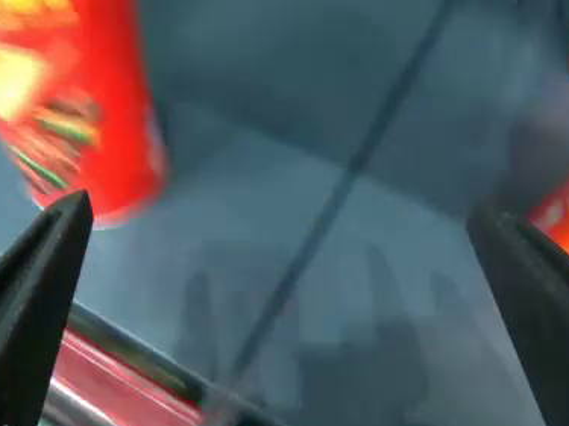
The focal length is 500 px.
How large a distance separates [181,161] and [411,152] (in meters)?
0.124

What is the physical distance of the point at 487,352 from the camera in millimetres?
220

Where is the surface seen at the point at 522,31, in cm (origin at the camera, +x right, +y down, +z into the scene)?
(15.1, -11.6, 33.1)

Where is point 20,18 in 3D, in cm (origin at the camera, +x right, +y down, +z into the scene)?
(-7.4, -5.5, 13.6)

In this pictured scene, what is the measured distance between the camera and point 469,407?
20.6 cm

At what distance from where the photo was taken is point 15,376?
0.077m

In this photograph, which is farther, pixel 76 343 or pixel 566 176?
pixel 566 176

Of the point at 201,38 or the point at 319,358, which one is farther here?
the point at 201,38

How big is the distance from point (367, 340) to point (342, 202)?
7.1 cm

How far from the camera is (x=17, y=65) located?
0.488 ft

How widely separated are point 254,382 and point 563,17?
0.286m

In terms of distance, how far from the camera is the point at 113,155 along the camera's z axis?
19.6 centimetres

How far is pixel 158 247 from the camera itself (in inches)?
9.03

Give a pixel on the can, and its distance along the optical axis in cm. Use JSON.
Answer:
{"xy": [46, 75], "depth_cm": 15.3}

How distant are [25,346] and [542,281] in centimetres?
9.2

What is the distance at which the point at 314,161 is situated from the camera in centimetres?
26.7

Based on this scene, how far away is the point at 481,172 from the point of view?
27.3 cm
